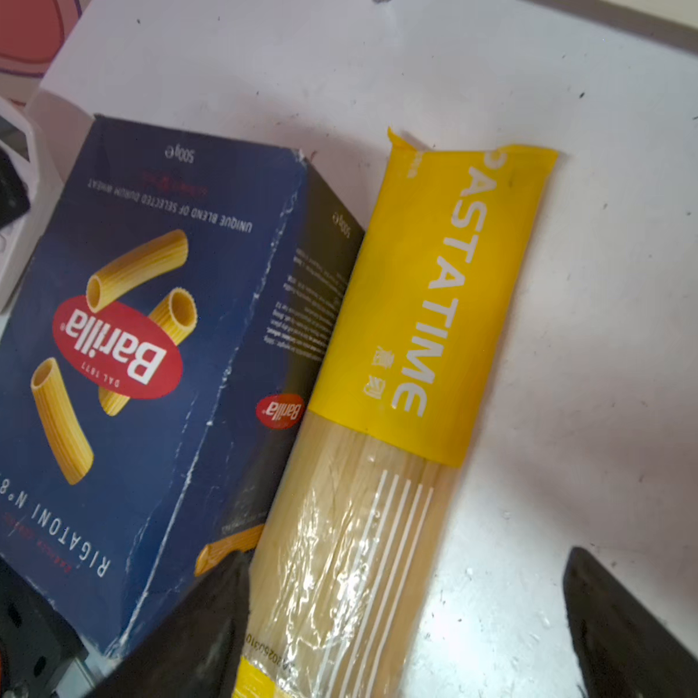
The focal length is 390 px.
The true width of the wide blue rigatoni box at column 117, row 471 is 15.4 cm.
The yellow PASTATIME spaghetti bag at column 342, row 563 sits 17.3 cm from the camera.
